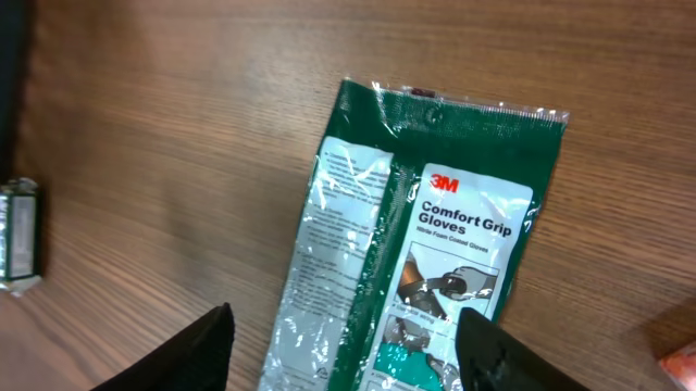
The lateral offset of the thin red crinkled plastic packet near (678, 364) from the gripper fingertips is 0.16 m right.
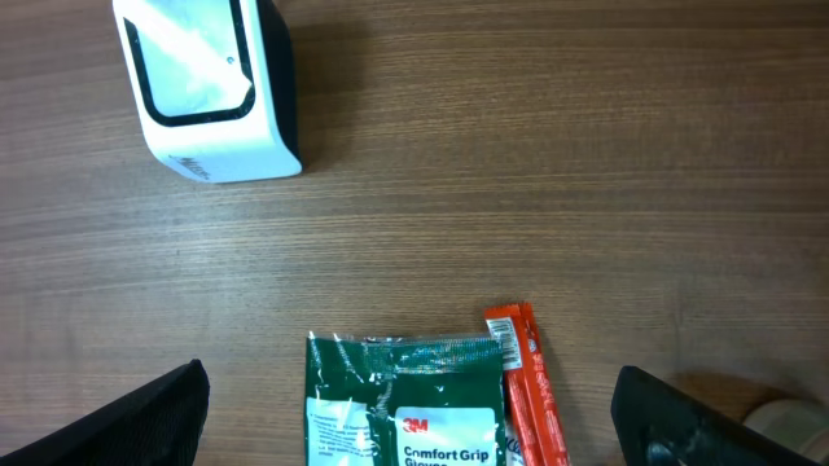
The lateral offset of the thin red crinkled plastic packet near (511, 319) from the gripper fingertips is 0.06 m right.
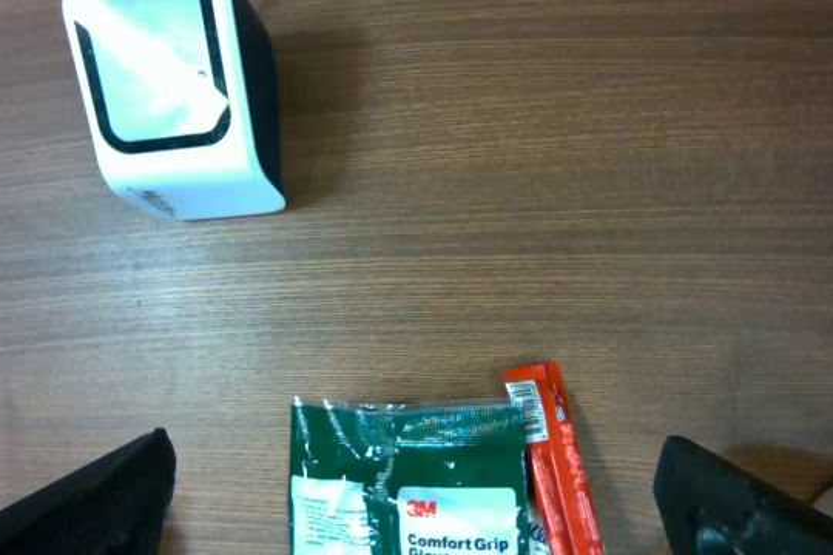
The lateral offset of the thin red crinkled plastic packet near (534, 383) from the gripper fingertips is 0.06 m right.
